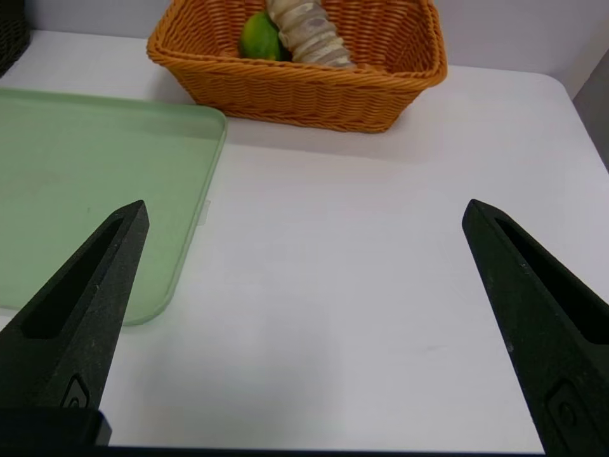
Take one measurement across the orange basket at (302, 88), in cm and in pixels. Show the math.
Physical size ≈ 26.7 cm
Opposite edges: (162, 66), (446, 66)
Size in the image = 446 − 162 = 284 px
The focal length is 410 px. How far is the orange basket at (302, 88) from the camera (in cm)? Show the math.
Depth = focal length × physical size / size in the image = 410 × 26.7 / 284 = 38.5 cm
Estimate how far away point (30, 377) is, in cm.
6.4
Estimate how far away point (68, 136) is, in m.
0.450
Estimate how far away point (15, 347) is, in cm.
7.0
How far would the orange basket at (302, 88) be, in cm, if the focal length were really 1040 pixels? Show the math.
Depth = focal length × physical size / size in the image = 1040 × 26.7 / 284 = 97.8 cm
